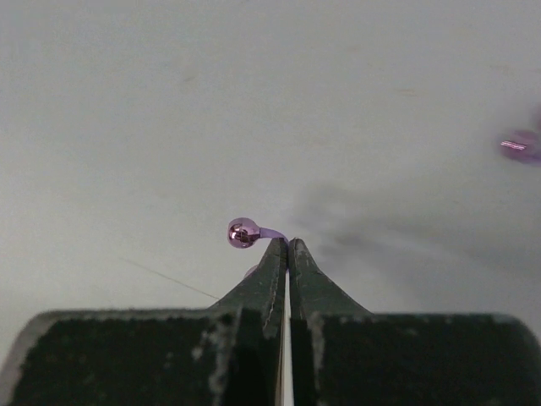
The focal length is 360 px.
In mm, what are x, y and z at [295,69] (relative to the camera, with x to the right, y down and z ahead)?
(10, -54, 146)

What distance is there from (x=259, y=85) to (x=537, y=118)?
11.7 centimetres

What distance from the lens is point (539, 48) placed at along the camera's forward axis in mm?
136

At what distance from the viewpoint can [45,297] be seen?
0.196 meters

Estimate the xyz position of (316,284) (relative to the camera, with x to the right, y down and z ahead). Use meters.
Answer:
(0.012, 0.021, 0.094)

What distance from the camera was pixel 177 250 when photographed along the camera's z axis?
18.0 centimetres

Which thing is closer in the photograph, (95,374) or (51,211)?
(95,374)

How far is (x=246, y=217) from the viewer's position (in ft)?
0.556

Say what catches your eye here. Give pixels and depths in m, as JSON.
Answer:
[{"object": "purple earbud", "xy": [243, 232], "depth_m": 0.160}]

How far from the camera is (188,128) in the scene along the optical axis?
0.158m

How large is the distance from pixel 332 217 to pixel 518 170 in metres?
0.084

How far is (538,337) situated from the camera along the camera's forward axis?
184 mm

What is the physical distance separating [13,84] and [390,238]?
0.178 metres

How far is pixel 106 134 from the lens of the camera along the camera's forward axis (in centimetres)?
16.2

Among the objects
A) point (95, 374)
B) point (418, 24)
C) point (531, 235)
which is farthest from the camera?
point (531, 235)

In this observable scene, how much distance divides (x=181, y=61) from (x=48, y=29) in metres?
0.054

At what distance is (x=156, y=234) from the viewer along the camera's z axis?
0.177m

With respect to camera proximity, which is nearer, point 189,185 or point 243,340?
point 243,340
